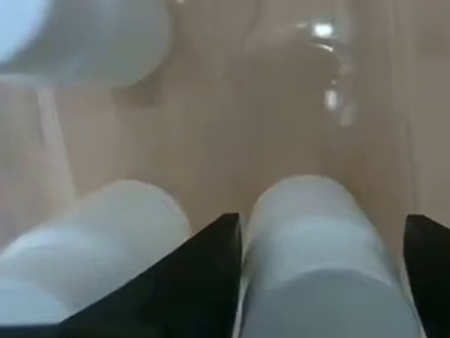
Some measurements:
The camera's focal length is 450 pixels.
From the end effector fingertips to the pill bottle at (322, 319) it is 0.023 m.
